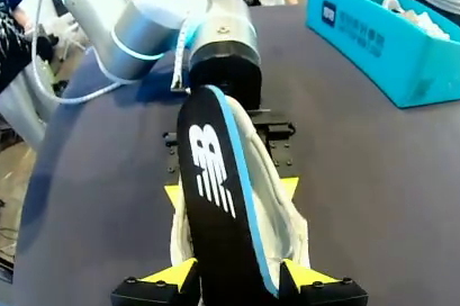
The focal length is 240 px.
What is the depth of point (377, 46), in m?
0.314
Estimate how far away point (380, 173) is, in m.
0.253
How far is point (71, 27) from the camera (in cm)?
254.1
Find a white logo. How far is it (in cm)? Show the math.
Location: (204, 138)
Edge pixels: (200, 127), (217, 205)
Size in the image = √((217 − 200)² + (205 − 127)²) = 80 px
True size ≈ 5.1 cm
Distance from the camera = focal length × true size / size in the image = 240 × 5.1 / 80 = 15.3 cm
